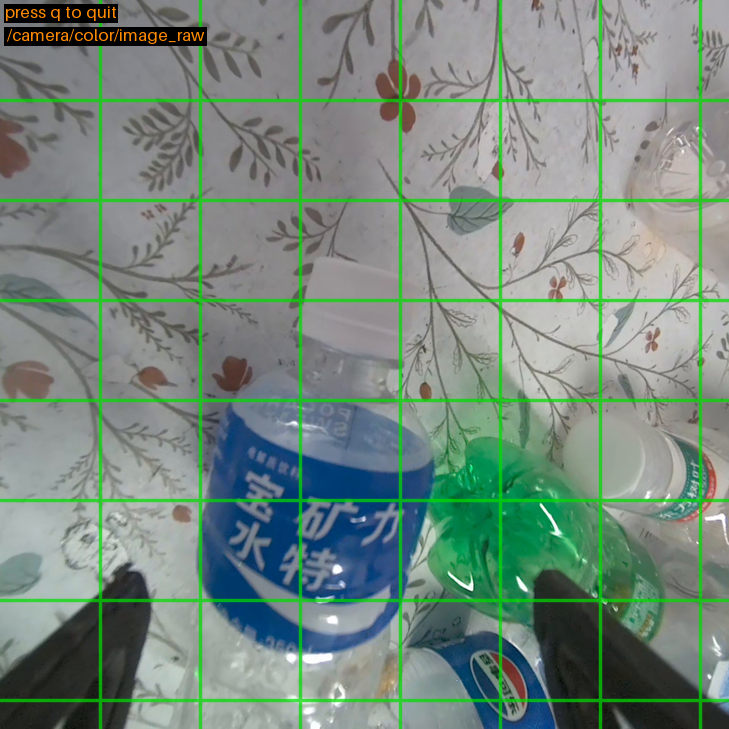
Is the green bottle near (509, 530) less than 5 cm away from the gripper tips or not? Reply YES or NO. NO
